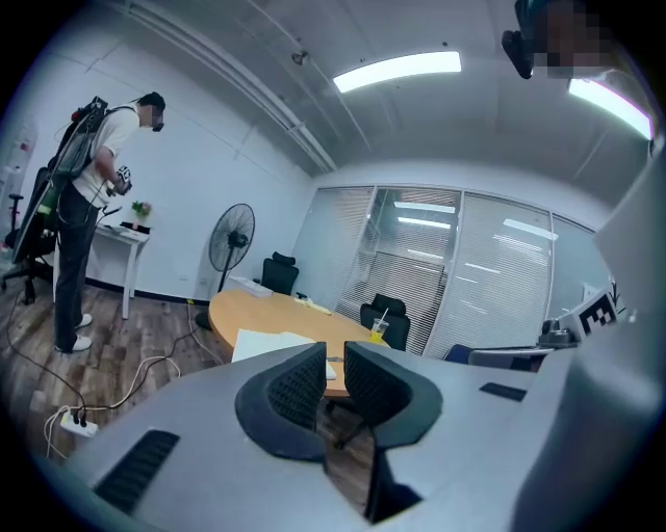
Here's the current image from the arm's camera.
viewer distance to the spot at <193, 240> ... 1.49 m.
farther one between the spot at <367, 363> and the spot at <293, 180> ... The spot at <293, 180>.
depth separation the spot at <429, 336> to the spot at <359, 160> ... 0.96 m.
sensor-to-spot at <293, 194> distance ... 2.47 m.
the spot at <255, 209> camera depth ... 2.03 m.
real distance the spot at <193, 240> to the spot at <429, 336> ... 2.76 m.
